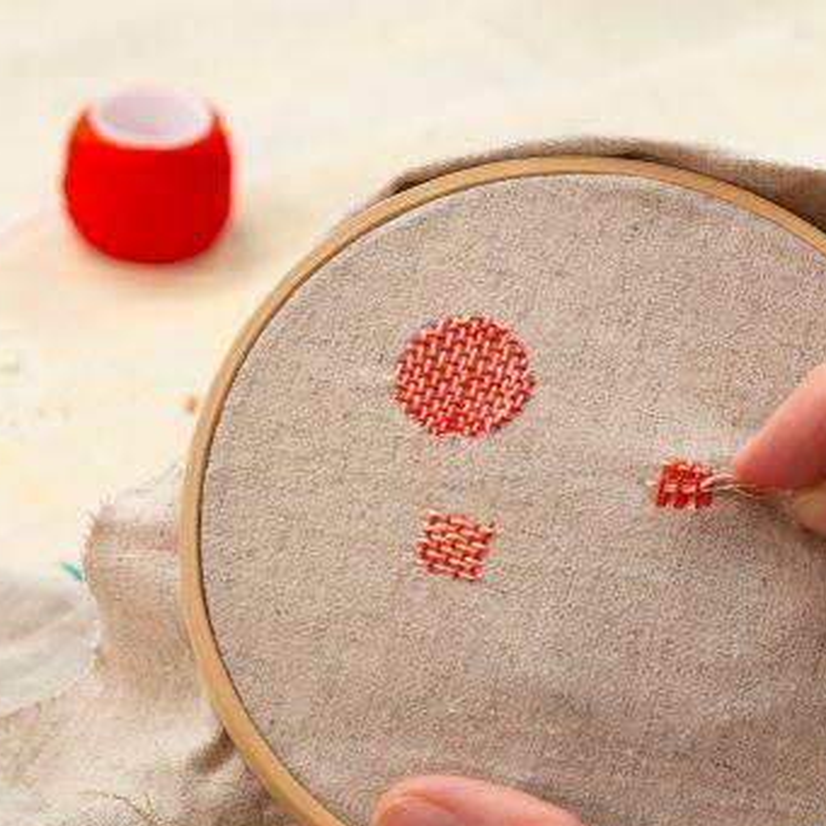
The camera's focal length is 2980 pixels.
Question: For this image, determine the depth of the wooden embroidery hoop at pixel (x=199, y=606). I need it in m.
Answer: 0.622 m

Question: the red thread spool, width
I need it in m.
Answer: 0.050 m

